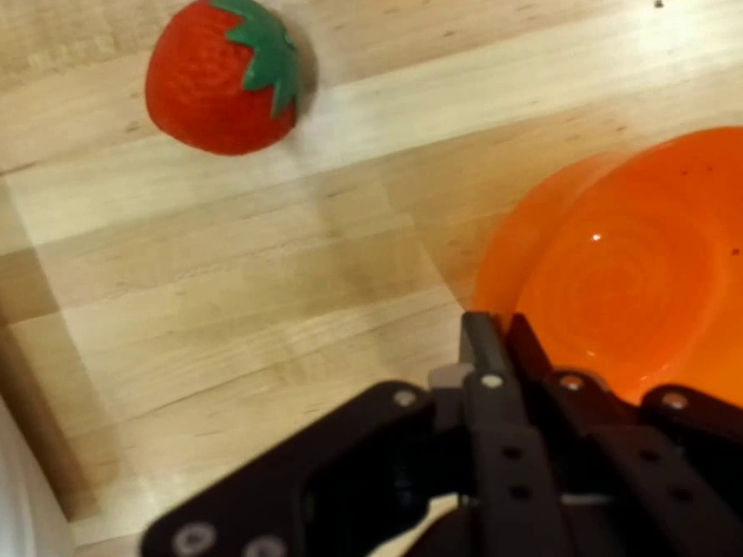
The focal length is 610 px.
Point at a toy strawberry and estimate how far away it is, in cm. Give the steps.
Pixel: (222, 77)
Opposite edges: (150, 61), (300, 86)
Size in the image = sqrt((300 - 150)^2 + (86 - 61)^2) = 152 px
Actual size: about 4.3 cm
Distance from the camera = focal length * actual size / size in the image = 610 * 4.3 / 152 = 17.3 cm
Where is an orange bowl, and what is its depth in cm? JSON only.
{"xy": [703, 263], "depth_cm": 21.0}
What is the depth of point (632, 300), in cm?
21.9
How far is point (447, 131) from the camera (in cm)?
21.4
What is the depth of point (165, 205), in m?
0.222
